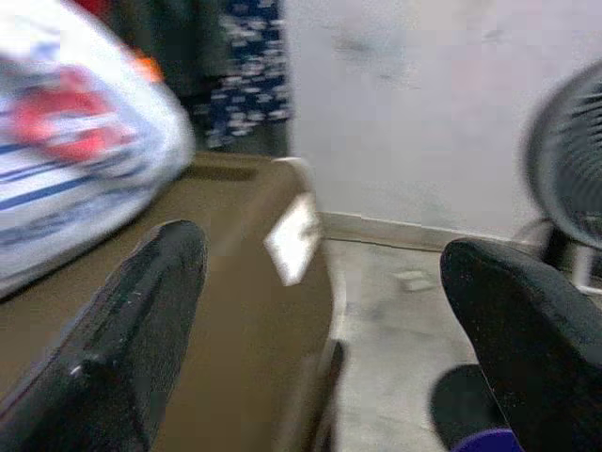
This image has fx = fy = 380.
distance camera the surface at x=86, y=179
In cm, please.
Approximately 28.3 centimeters
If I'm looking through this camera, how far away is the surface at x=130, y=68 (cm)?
Approximately 36.3 centimeters
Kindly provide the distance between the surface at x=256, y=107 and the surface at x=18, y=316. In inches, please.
Approximately 38.0 inches
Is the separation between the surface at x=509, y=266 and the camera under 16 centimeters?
Yes
